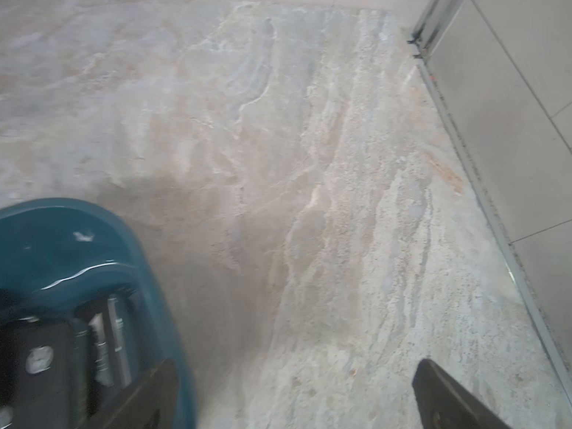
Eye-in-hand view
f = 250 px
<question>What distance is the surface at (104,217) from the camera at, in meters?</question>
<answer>Estimated at 0.160 meters.</answer>
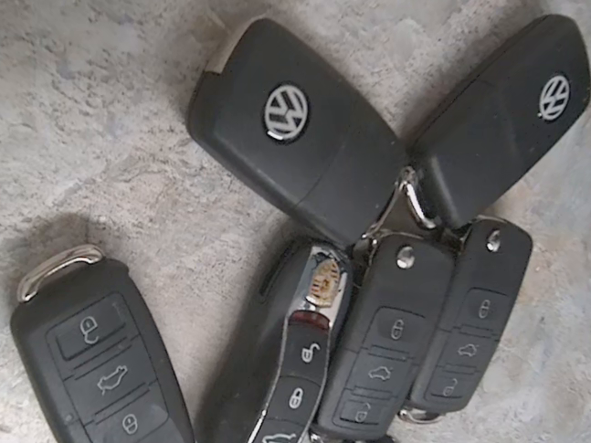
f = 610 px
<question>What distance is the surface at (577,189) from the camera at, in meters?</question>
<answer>Estimated at 0.246 meters.</answer>
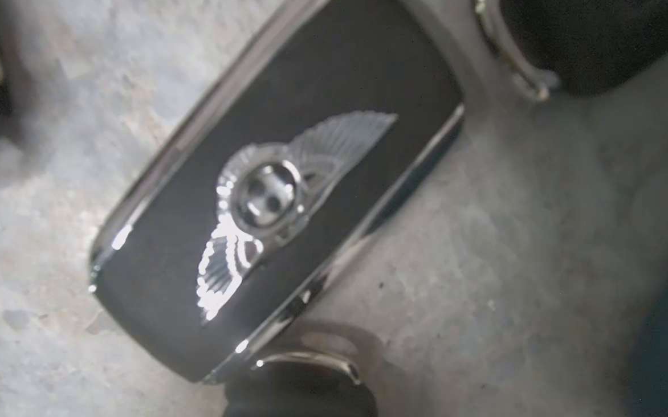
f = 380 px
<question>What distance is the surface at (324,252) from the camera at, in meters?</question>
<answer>Estimated at 0.064 meters.</answer>
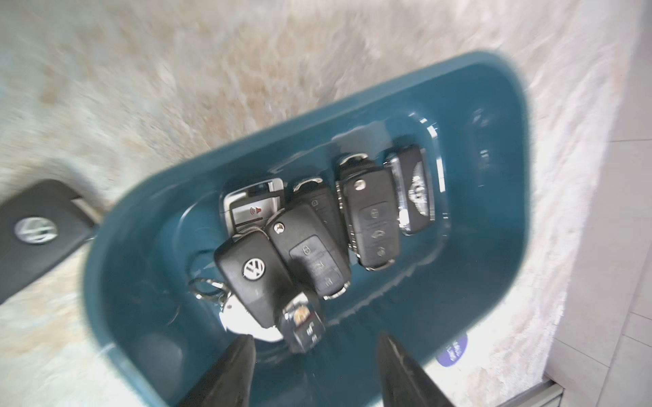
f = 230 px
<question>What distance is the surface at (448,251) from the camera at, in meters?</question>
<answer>Estimated at 0.208 meters.</answer>
